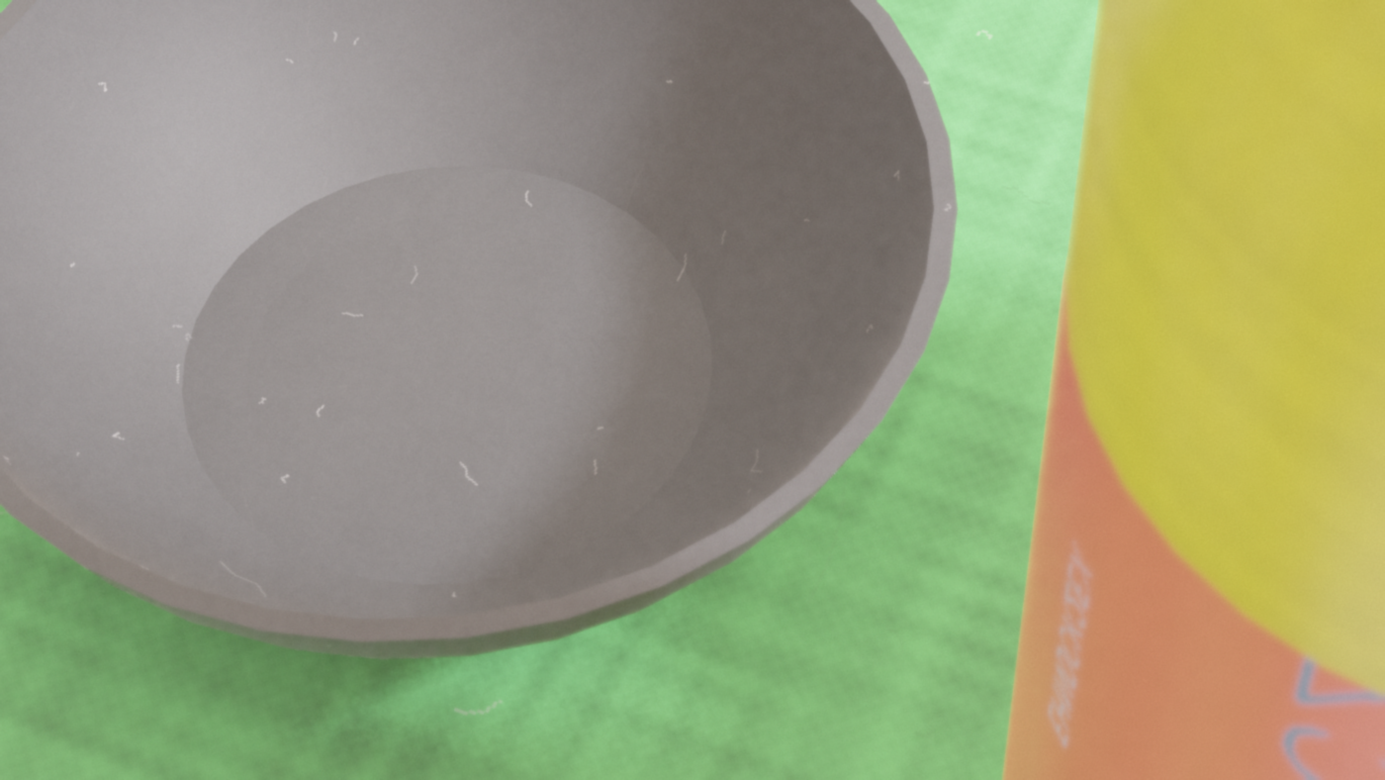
Q1. How far from the camera would you say the spot at pixel [646, 618] is? No need to be exact.
A1. 39 cm

Q2. What depth would a depth sensor at the camera report for the bowl at [450, 298]? No need to be exact.
A2. 42 cm

Q3. Is the spot at pixel [192, 190] located more distant from the camera compared to the spot at pixel [750, 527]?
A3. yep

Q4. How far away from the viewer does the spot at pixel [501, 247] sit? No need to be exact.
A4. 43 cm

Q5. What's the as-the-crow-flies distance from the spot at pixel [501, 247] to the bowl at [450, 298]? No need to be exact.
A5. 1 cm

Q6. Find the depth of the spot at pixel [904, 404]. No need to be exact.
A6. 41 cm

